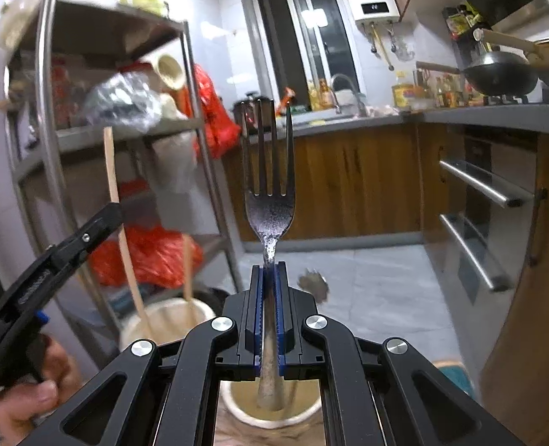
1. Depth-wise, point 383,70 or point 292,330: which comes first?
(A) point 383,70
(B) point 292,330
(B)
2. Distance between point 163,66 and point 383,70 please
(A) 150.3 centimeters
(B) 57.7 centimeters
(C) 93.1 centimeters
(A)
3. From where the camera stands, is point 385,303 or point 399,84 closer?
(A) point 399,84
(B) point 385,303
(B)
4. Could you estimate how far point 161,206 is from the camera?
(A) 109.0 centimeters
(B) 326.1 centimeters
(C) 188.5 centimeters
(A)
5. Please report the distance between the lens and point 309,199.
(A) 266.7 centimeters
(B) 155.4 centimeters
(B)
